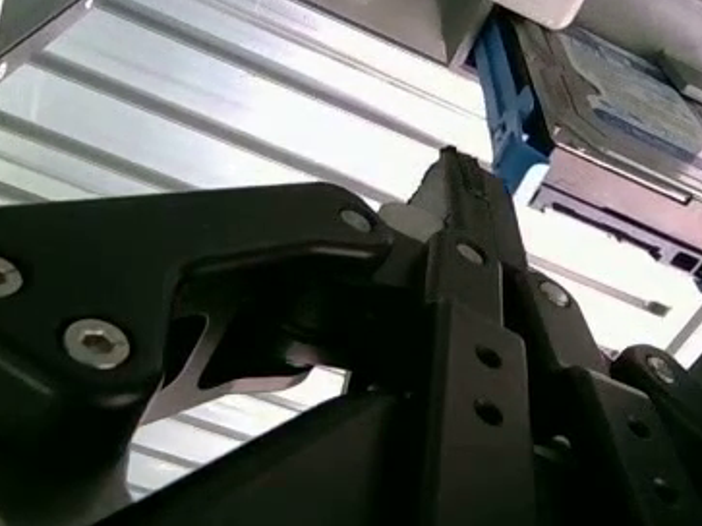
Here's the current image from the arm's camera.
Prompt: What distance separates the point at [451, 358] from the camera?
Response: around 9.0 centimetres

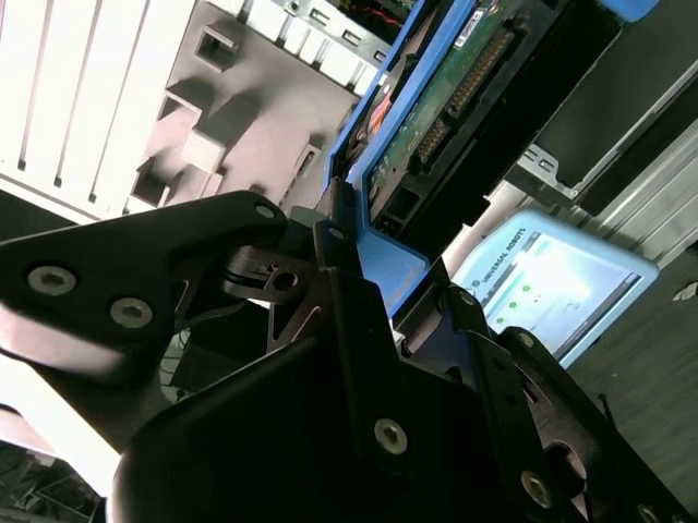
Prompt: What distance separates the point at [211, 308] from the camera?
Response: around 10.2 centimetres

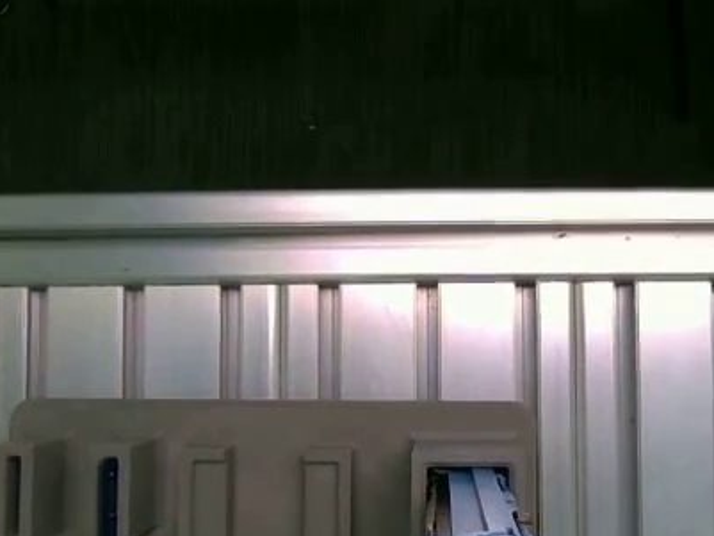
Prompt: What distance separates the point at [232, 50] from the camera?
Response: around 117.0 centimetres

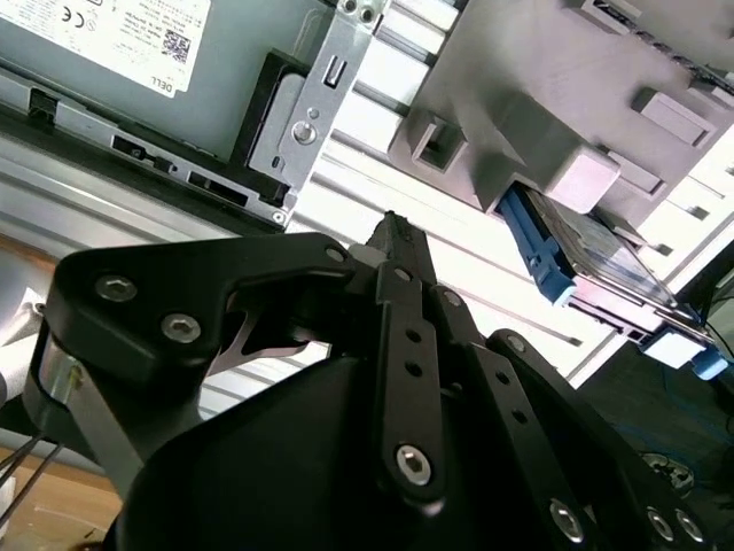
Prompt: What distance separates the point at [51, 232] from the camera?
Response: around 40.6 centimetres

